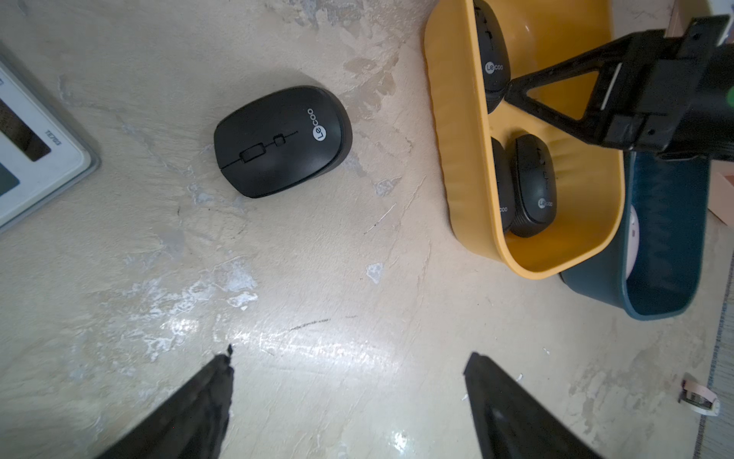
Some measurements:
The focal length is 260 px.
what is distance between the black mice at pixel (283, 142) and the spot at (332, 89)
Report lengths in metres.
0.070 m
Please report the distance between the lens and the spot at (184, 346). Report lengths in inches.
6.9 in
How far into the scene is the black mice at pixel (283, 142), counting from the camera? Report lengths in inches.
6.6 in
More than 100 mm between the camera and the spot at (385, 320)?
yep
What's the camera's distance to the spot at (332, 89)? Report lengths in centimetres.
20.6 cm
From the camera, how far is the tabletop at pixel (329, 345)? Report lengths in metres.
0.211 m
